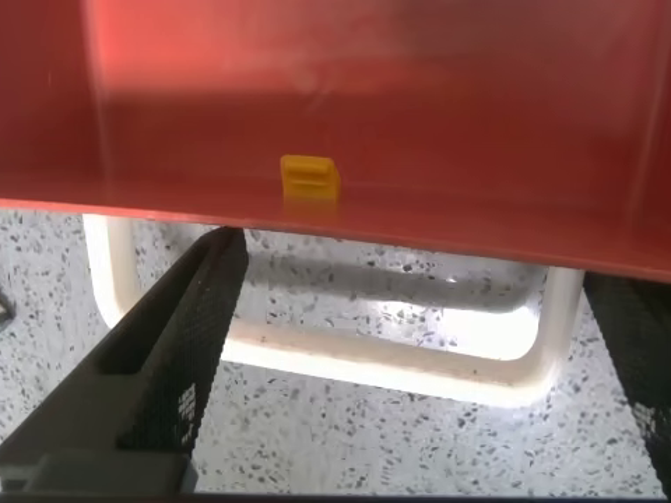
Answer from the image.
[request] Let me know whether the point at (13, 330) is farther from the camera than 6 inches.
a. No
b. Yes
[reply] b
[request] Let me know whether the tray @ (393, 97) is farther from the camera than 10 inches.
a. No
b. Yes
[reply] a
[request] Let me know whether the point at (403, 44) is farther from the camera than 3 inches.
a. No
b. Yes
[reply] b
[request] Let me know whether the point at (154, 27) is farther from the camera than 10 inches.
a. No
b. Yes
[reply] a
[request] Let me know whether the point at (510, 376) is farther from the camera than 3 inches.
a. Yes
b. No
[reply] a
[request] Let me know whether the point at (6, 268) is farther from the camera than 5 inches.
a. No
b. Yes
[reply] b
